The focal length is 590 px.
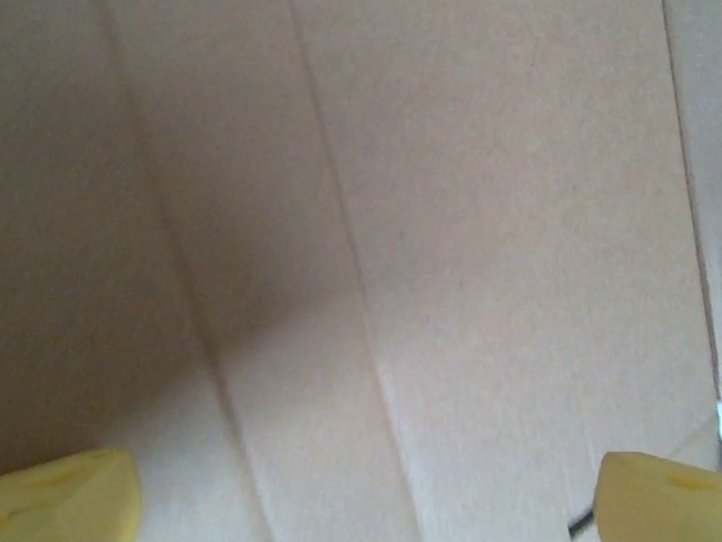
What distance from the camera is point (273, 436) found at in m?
0.12

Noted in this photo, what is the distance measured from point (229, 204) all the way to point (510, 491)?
11.4 cm

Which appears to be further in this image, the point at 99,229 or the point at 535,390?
the point at 535,390

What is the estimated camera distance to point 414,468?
0.474 feet

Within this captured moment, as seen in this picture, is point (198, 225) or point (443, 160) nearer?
point (198, 225)

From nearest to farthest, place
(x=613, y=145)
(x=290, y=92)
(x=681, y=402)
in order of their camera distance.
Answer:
(x=290, y=92), (x=613, y=145), (x=681, y=402)

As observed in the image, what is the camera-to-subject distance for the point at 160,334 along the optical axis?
10.7 cm

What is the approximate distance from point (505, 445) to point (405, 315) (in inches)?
2.12

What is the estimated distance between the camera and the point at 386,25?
136 millimetres

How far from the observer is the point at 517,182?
16.4cm

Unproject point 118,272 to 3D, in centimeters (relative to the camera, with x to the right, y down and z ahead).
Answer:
(-4.3, 0.0, 10.2)

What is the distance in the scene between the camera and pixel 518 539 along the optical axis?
17.0 centimetres

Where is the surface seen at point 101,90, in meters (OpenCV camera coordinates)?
(-0.045, -0.031, 0.099)

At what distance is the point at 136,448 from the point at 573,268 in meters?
0.14

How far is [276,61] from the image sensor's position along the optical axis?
0.392 feet

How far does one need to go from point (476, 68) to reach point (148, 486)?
12.6cm

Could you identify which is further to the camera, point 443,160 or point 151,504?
point 443,160

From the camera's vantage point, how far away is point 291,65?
122 mm

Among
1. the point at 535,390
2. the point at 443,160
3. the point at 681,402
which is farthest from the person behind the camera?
the point at 681,402

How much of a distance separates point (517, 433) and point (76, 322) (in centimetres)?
12.2

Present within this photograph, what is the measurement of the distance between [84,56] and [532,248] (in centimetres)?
12.3

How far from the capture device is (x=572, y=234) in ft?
0.59

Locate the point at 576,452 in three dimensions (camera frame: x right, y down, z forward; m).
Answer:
(0.068, 0.058, 0.185)
